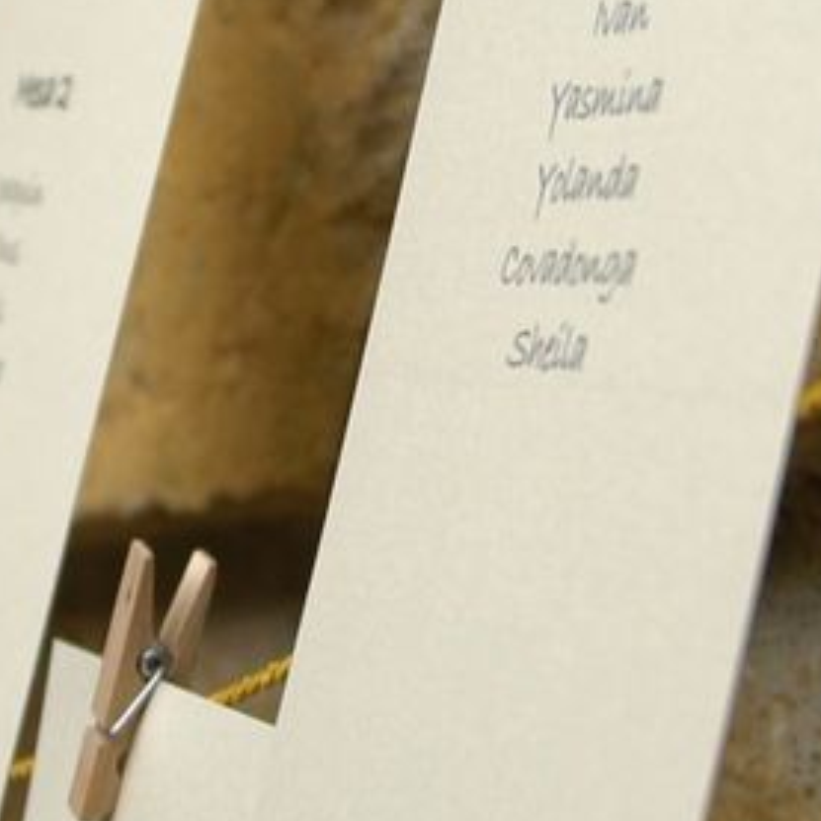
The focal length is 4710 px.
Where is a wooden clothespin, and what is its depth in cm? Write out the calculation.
Location: (137, 671)
Endpoints: (78, 819), (194, 552)
Span in the image = sqrt((194 - 78)^2 + (819 - 552)^2) = 291 px
Actual span: about 3.8 cm
Depth = focal length * actual span / span in the image = 4710 * 3.8 / 291 = 61.5 cm
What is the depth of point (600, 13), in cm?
53.7
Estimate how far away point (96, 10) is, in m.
0.667
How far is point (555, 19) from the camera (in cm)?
54.5
